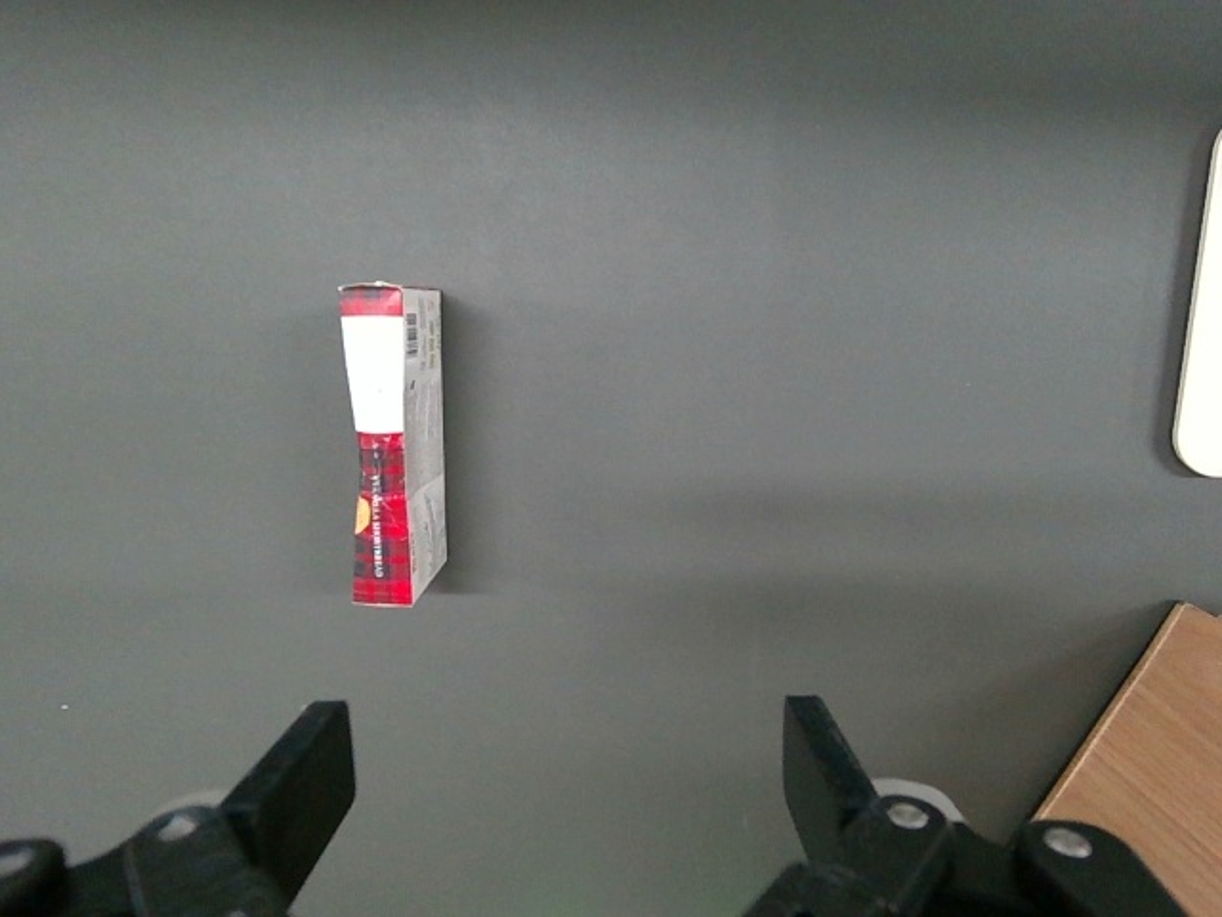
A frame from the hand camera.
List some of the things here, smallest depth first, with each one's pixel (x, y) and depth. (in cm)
1. red and white box: [392, 333]; 44.8 cm
2. brown wooden board: [1148, 772]; 55.4 cm

